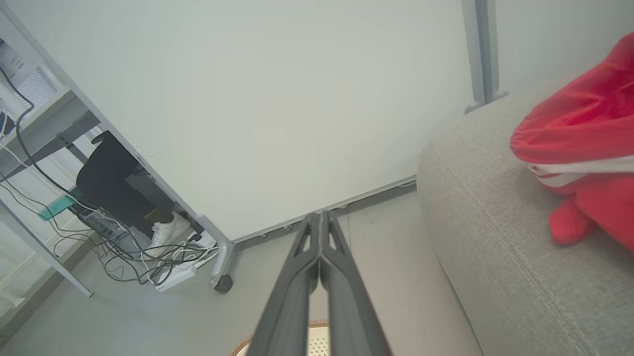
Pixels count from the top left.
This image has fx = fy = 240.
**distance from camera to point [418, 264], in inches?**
~25.4 in

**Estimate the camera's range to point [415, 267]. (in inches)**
~25.3 in

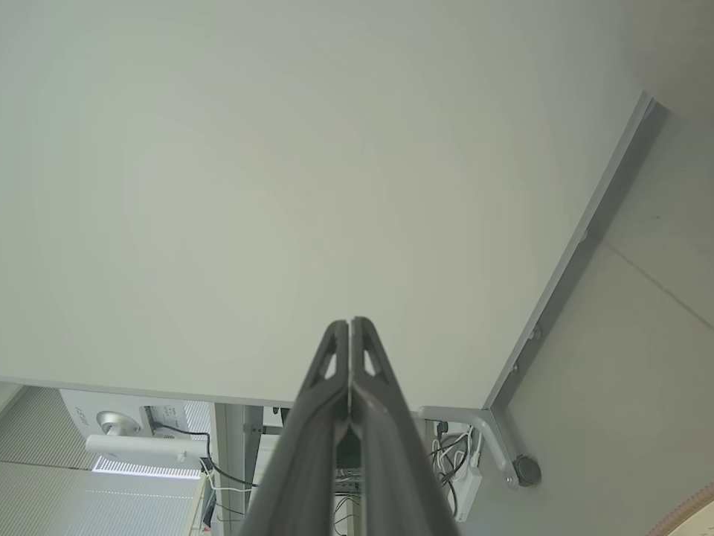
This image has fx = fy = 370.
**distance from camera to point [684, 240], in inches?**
~22.1 in

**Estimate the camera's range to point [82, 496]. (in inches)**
~81.8 in

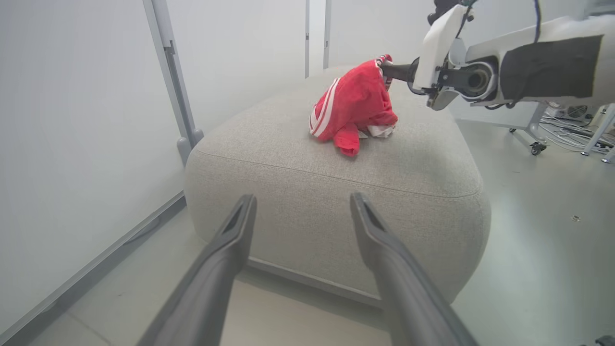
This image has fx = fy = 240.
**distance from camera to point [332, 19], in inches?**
~52.4 in

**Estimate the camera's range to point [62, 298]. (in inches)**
~21.3 in

